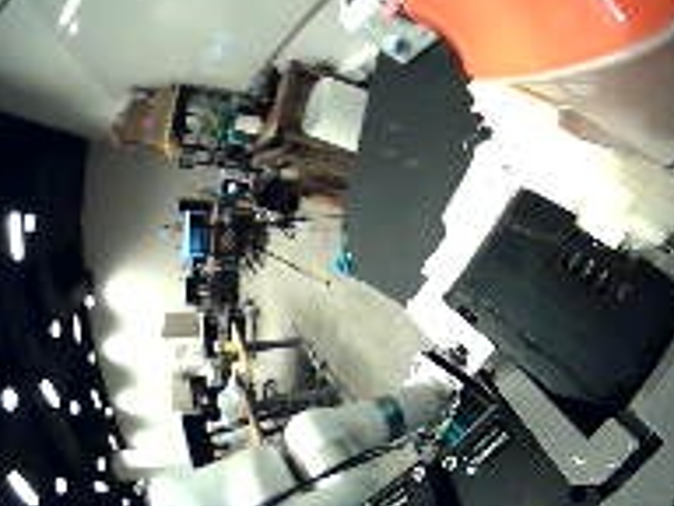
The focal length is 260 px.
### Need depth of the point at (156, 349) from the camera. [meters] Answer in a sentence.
The range from the camera to the point at (156, 349) is 5.341 meters.

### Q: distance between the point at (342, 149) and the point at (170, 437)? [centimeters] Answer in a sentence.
The distance of the point at (342, 149) from the point at (170, 437) is about 826.4 centimeters.

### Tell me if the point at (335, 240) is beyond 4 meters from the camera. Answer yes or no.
no

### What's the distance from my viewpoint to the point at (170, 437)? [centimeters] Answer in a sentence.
Seen from the camera, the point at (170, 437) lies at a depth of 550.2 centimeters.

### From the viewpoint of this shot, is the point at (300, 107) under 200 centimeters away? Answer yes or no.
yes

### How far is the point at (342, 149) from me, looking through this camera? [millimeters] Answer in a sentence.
Along the camera's viewing axis, the point at (342, 149) is 1434 millimeters out.

